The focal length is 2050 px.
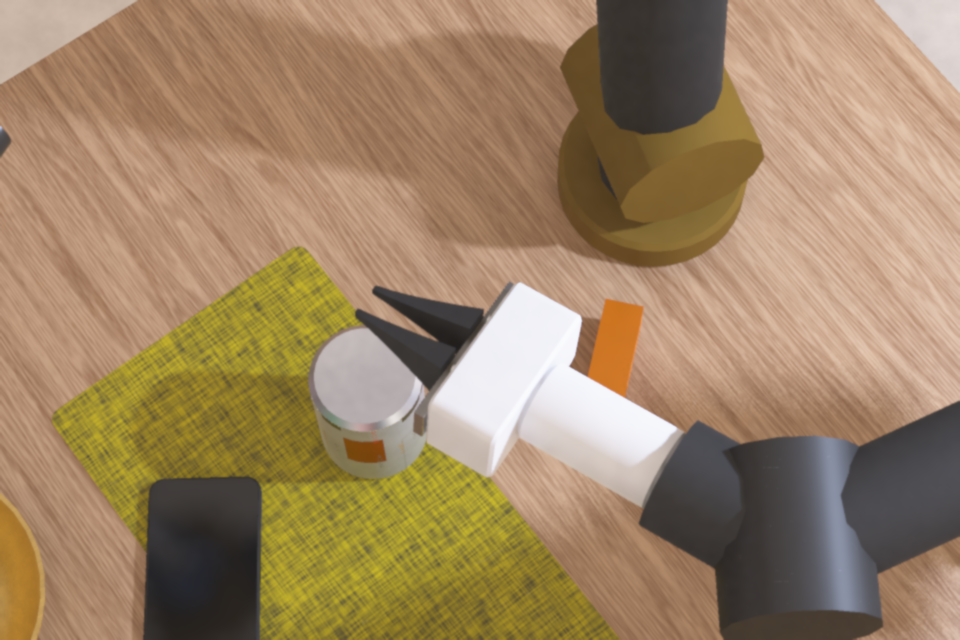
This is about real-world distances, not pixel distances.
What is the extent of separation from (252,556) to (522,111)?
1.278 ft

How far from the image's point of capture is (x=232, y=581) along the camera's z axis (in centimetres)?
138.3

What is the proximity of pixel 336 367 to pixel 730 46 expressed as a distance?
1.389 feet

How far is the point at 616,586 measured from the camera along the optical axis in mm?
1387

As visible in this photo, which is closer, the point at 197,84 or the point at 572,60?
the point at 572,60

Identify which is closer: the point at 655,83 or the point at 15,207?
the point at 655,83

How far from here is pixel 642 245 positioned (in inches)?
56.84

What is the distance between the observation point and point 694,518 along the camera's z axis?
3.234 feet

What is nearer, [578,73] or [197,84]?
[578,73]

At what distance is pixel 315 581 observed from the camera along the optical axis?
1.391 metres

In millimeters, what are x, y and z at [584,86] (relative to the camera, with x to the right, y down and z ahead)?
(70, -157, 1378)

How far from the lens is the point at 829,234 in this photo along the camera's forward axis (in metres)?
1.482

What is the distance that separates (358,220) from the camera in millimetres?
1491

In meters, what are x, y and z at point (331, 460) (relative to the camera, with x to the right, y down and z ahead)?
(-0.103, 0.098, 1.423)

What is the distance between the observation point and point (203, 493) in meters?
1.406

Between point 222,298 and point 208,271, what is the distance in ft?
0.079

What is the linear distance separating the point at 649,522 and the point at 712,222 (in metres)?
0.484
